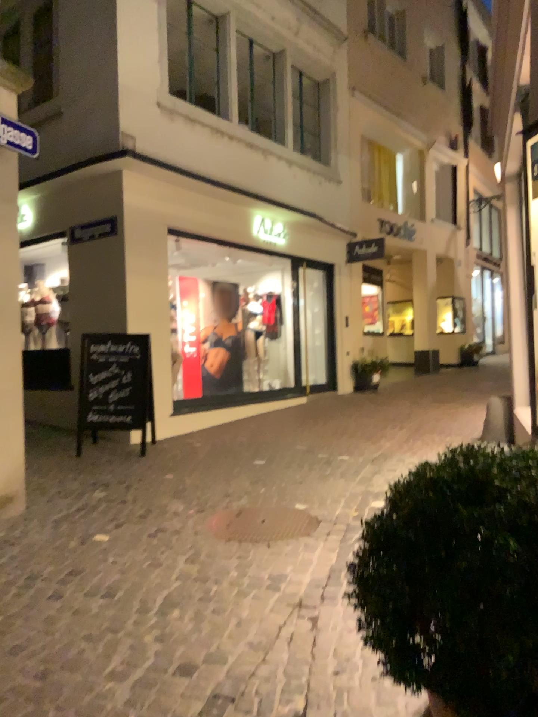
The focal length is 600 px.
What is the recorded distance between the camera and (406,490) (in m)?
1.36

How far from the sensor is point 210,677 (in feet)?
7.29

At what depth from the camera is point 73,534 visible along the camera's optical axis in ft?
12.2

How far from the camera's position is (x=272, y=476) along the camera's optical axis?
4.95 metres

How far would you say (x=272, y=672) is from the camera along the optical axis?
2.25 m

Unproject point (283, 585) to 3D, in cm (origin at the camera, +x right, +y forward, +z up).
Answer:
(8, 299, -117)

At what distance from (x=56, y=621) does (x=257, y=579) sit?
3.20 feet

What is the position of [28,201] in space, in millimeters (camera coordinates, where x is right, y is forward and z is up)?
(-1927, 4820, 1198)

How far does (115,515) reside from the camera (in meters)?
4.07

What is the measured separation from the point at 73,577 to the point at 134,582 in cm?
34

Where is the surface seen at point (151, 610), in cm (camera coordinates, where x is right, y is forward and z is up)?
(-53, 273, -118)

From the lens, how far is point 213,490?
4.63 m

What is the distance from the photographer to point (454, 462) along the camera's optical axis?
1315 mm

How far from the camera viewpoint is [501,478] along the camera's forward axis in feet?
3.93
